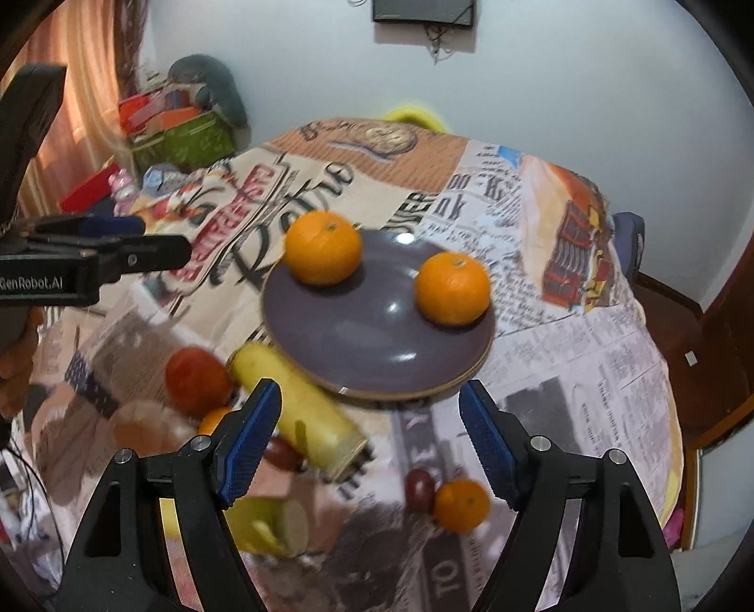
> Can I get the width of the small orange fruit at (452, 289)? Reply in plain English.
To grasp the small orange fruit at (452, 289), the gripper must open about 60 mm.
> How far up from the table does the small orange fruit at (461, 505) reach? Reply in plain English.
The small orange fruit at (461, 505) stands 21 mm high.
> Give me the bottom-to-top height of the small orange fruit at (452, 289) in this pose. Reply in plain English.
As it sits, the small orange fruit at (452, 289) is 43 mm tall.
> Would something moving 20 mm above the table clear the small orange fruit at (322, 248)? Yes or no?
no
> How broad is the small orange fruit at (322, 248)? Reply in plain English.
To grasp the small orange fruit at (322, 248), the gripper must open about 65 mm.
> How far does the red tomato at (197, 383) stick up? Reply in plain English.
In this pose, the height of the red tomato at (197, 383) is 38 mm.
